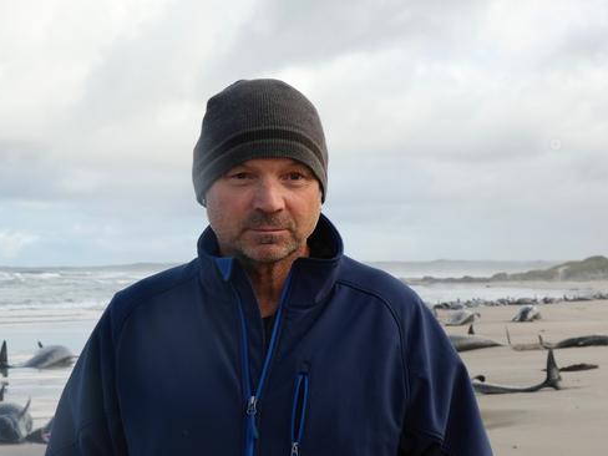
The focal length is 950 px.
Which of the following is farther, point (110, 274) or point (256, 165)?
point (110, 274)

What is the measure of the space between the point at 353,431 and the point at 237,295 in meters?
0.40

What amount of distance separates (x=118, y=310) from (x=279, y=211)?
0.48 metres

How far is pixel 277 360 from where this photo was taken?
2.12m

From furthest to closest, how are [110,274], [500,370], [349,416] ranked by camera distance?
[110,274], [500,370], [349,416]

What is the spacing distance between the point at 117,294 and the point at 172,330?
18cm

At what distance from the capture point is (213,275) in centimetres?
222

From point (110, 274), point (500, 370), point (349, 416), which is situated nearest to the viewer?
point (349, 416)

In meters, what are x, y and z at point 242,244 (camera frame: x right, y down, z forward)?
(-0.14, 0.04, 2.22)

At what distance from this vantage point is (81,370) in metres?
2.33

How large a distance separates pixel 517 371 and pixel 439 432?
321 inches

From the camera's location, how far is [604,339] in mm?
12390

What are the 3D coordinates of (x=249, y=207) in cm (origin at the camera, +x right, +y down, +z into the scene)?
(-13, -5, 220)

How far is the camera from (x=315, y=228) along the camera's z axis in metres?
2.37

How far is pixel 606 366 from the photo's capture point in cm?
978

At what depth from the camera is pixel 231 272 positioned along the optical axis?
218cm

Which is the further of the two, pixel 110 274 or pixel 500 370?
pixel 110 274

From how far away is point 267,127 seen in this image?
2201 millimetres

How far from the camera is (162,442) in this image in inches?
84.2

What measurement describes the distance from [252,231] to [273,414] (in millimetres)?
422

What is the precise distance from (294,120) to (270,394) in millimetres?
635

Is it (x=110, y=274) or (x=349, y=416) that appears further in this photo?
(x=110, y=274)

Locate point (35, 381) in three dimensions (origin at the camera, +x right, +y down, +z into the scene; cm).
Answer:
(-300, 172, 1067)
